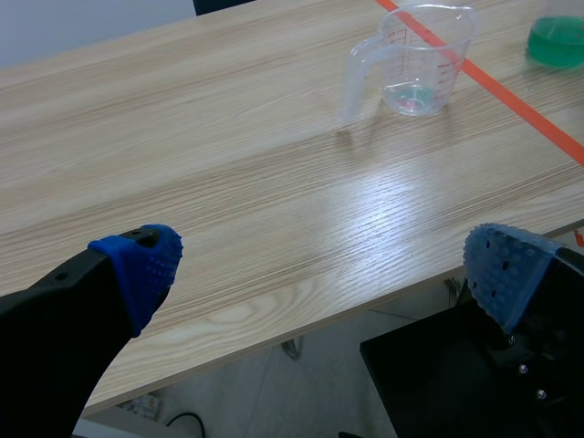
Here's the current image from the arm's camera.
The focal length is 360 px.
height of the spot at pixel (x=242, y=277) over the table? Roughly 0 millimeters.
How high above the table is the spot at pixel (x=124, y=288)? Roughly 191 millimeters.
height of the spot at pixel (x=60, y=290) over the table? Roughly 207 millimeters.
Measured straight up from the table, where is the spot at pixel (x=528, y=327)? Roughly 176 millimeters.
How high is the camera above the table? Roughly 267 millimeters.
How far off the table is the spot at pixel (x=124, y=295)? Roughly 189 millimeters.
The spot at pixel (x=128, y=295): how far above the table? Roughly 188 millimeters.
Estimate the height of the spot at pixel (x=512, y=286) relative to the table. Roughly 179 millimeters.
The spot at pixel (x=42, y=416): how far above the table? Roughly 198 millimeters.
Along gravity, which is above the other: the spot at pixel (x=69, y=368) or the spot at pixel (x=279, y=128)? The spot at pixel (x=69, y=368).
